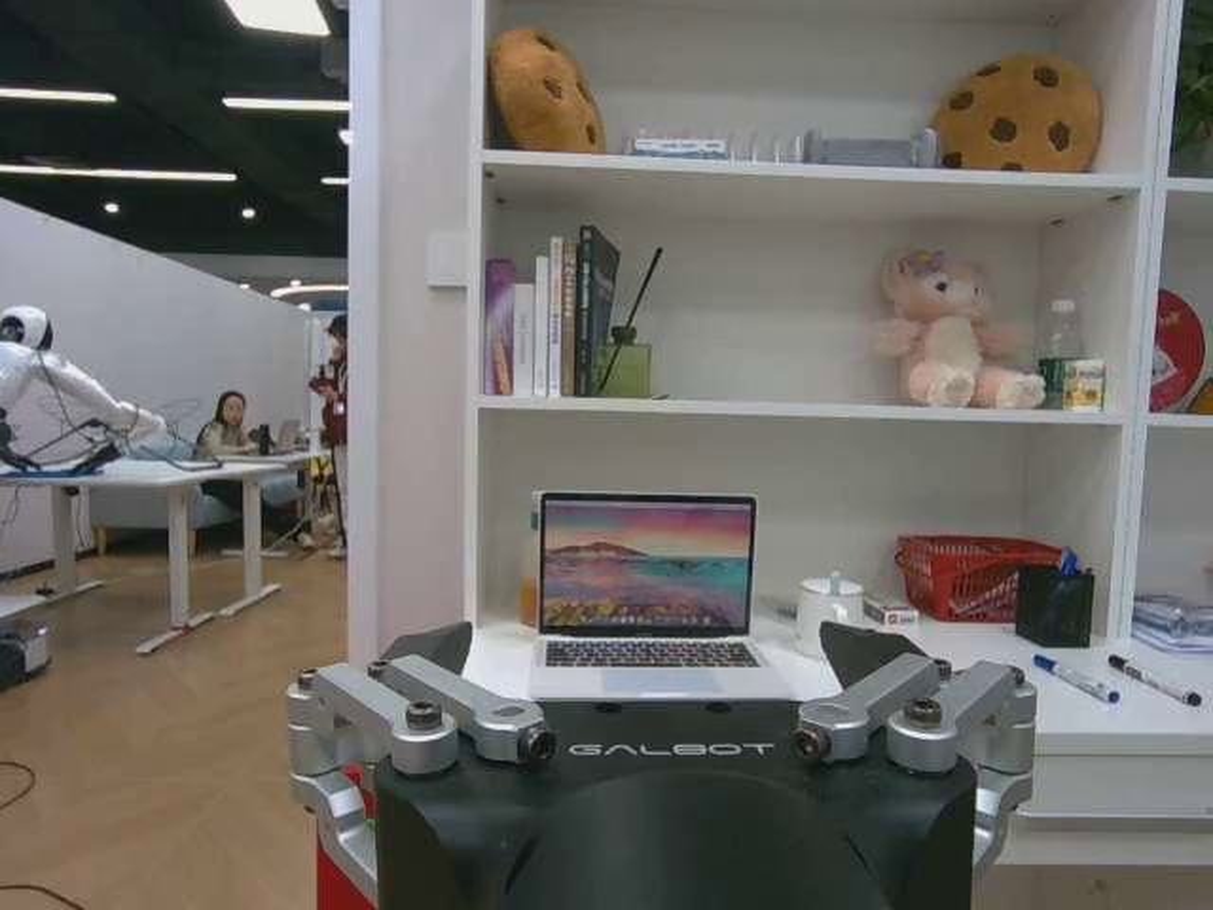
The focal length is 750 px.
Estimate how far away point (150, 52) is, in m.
4.856
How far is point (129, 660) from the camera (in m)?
3.022
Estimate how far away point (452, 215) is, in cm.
129.6
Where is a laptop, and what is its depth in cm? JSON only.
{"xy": [645, 594], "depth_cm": 104.2}
